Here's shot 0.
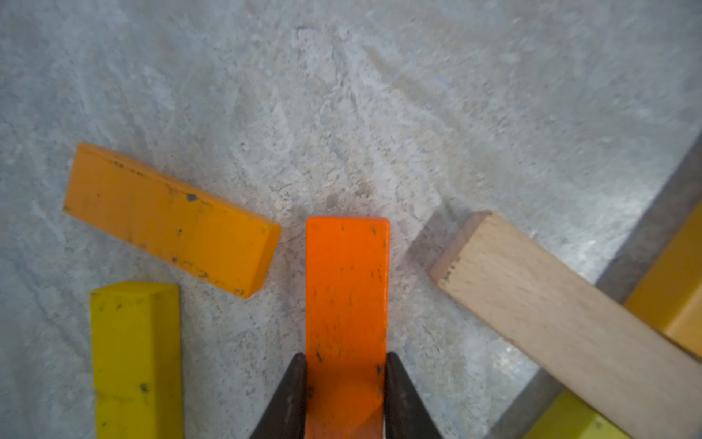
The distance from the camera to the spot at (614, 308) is 76 millimetres.
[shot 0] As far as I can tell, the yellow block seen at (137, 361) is 98 millimetres from the camera.
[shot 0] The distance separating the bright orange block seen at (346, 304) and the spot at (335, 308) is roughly 4 millimetres.
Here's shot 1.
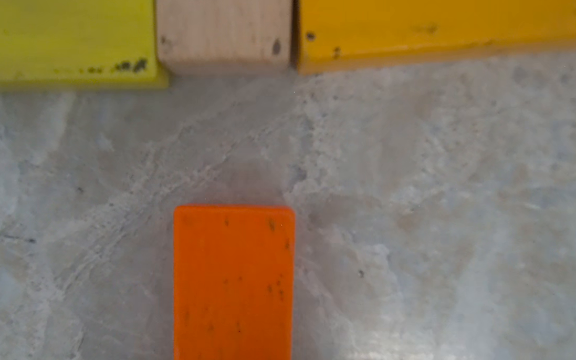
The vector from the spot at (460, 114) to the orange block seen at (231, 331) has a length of 76 millimetres.
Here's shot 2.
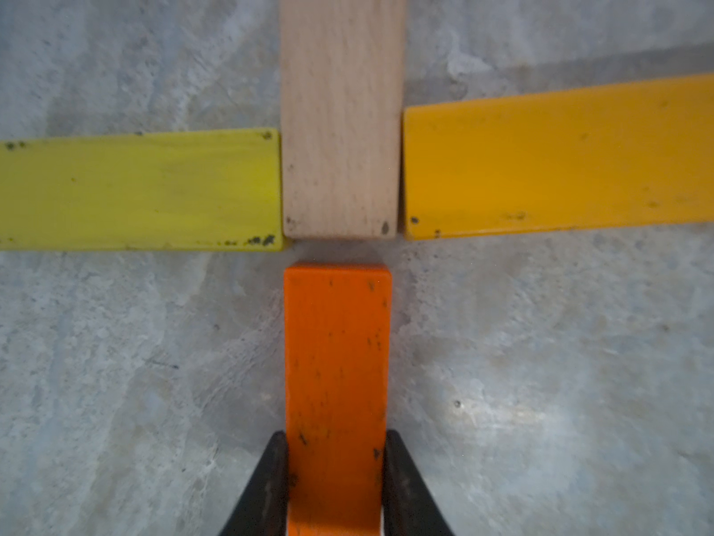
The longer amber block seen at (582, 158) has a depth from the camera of 71 millimetres.
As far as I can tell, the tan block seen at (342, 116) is 72 millimetres from the camera.
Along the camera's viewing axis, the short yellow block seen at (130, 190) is 77 millimetres out.
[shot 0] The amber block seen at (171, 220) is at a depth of 94 millimetres.
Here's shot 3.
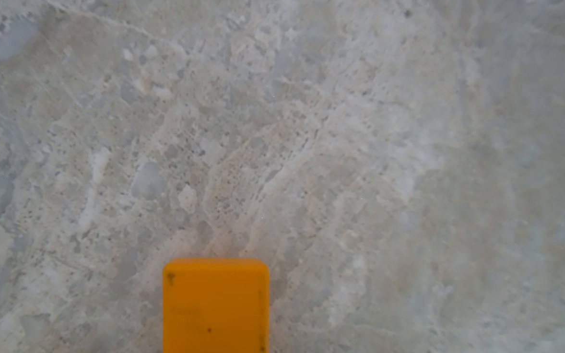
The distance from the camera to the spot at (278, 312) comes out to 97 millimetres.
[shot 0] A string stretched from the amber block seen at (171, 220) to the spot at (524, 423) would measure 154 millimetres.
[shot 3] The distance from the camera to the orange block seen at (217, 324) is 78 millimetres.
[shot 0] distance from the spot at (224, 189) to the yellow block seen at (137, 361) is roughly 73 millimetres
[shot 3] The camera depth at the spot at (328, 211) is 102 millimetres.
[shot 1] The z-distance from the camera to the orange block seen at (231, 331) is 79 millimetres.
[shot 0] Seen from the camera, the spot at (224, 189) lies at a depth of 105 millimetres.
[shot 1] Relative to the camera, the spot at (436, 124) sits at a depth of 98 millimetres.
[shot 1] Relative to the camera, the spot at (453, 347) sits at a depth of 105 millimetres.
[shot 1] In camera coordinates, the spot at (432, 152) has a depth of 99 millimetres.
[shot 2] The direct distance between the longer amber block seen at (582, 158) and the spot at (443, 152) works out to 30 millimetres.
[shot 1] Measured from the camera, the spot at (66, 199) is 91 millimetres away.
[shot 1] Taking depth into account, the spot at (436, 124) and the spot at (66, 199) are 101 millimetres apart.
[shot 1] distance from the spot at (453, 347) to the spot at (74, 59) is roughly 121 millimetres
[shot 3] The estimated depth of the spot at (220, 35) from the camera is 101 millimetres.
